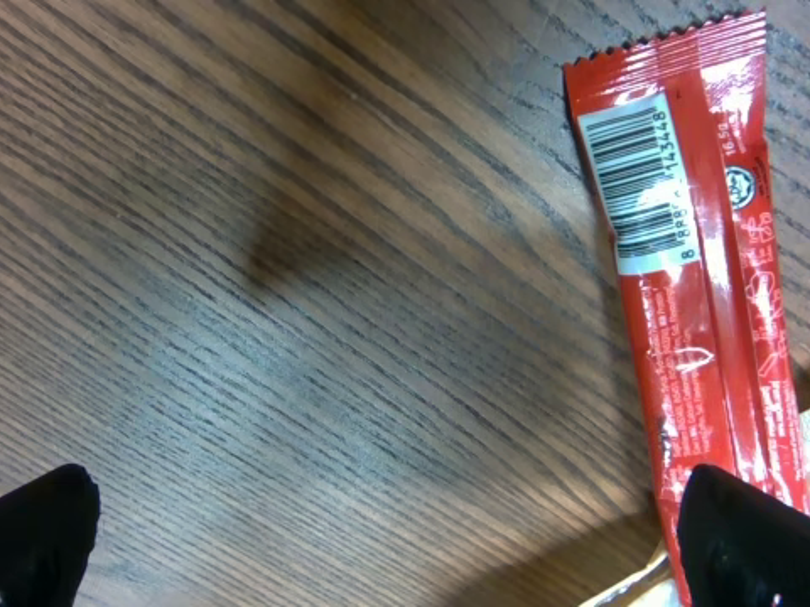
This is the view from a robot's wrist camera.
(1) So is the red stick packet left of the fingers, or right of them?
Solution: right
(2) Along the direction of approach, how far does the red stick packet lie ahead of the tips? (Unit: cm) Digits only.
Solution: 3.9
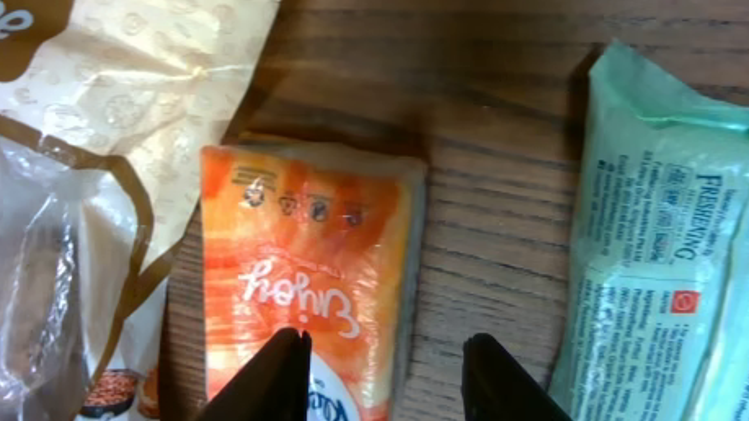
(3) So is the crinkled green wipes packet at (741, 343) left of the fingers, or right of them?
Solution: right
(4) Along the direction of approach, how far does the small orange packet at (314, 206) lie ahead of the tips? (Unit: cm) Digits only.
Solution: 3.1
